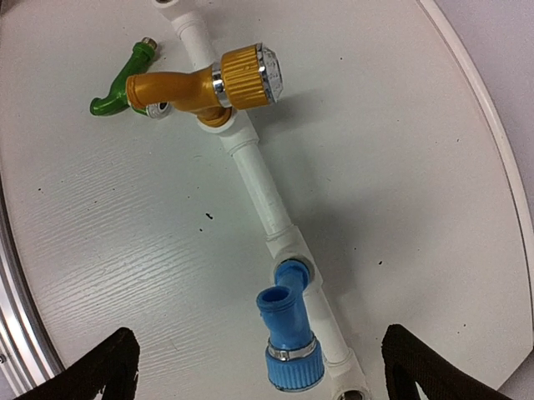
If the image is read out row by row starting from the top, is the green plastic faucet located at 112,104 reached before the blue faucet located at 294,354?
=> Yes.
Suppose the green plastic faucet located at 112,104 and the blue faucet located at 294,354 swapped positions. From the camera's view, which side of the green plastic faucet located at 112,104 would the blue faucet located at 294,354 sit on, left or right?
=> Left.
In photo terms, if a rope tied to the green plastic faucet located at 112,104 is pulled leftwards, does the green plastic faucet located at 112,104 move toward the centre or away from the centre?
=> Away from the centre.
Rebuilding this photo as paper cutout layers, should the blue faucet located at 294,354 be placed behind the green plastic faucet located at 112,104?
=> No.
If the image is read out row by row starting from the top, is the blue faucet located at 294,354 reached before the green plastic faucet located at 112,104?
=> No.
